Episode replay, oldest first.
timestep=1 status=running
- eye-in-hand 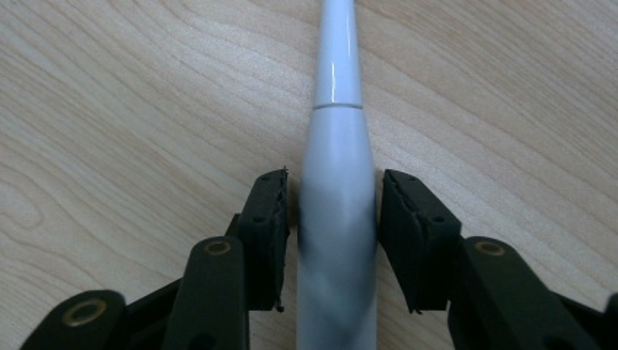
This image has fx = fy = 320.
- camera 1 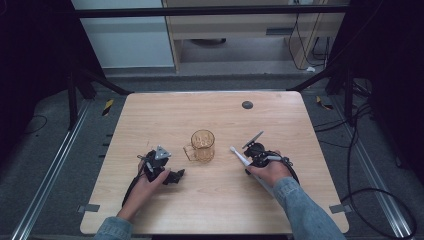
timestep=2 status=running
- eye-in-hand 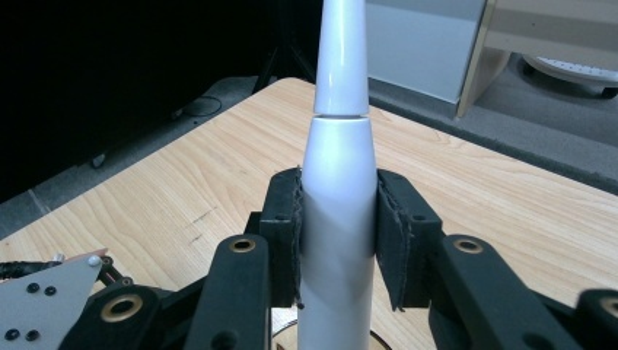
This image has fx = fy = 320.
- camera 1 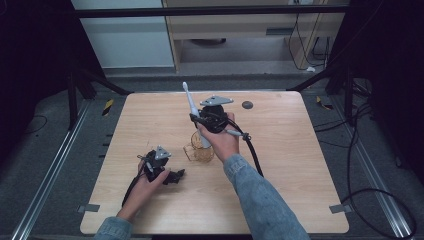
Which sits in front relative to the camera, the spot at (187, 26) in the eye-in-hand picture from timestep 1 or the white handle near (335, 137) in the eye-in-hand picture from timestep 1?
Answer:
white handle near (335, 137) in the eye-in-hand picture from timestep 1
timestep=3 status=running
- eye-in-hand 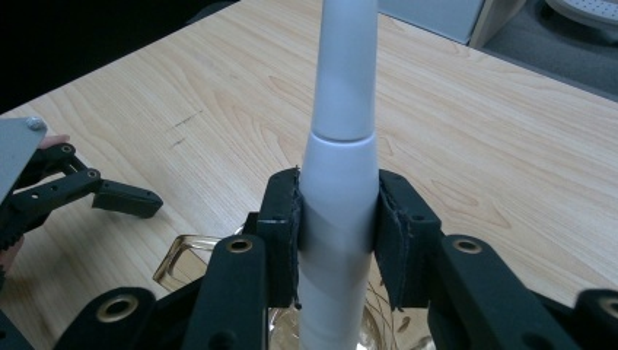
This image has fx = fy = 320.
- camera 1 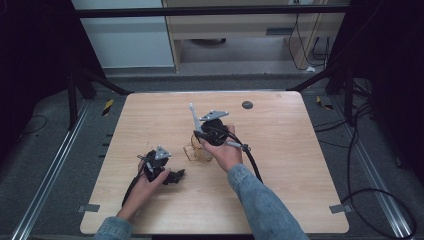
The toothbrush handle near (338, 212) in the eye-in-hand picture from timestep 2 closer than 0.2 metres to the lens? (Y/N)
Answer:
Y
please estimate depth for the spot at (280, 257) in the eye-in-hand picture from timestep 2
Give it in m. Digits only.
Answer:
0.076
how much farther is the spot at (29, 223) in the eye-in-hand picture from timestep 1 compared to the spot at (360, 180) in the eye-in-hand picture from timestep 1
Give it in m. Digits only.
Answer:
0.033
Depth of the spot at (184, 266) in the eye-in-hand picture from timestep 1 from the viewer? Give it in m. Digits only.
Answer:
0.113
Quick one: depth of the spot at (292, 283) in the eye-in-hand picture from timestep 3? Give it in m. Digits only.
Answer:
0.077
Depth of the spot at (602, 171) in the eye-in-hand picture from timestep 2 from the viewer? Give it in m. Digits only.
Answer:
1.075
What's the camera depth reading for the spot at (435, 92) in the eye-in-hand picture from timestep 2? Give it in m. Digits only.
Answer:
1.365
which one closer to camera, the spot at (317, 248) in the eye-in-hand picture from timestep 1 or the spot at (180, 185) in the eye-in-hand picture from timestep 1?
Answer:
spot at (317, 248) in the eye-in-hand picture from timestep 1
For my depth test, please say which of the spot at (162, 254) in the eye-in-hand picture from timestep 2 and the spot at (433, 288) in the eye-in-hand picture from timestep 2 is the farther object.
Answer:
spot at (162, 254) in the eye-in-hand picture from timestep 2
